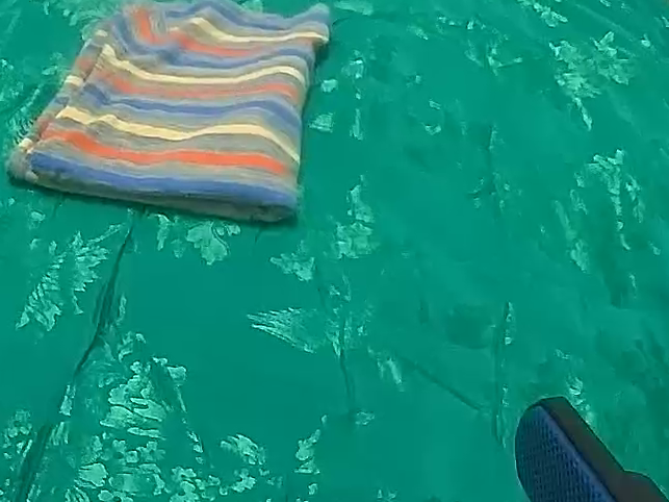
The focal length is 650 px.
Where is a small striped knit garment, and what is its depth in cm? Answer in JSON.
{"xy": [178, 106], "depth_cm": 45.1}
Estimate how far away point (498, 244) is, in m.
0.397
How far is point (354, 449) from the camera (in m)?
0.299
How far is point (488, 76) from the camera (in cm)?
53.2
